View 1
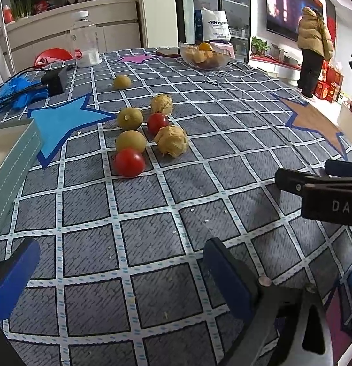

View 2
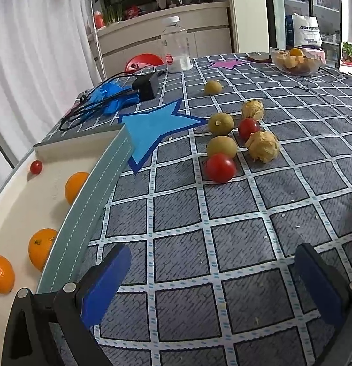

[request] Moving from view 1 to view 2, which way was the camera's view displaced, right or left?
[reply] Left
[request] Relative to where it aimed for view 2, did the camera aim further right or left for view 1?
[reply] Right
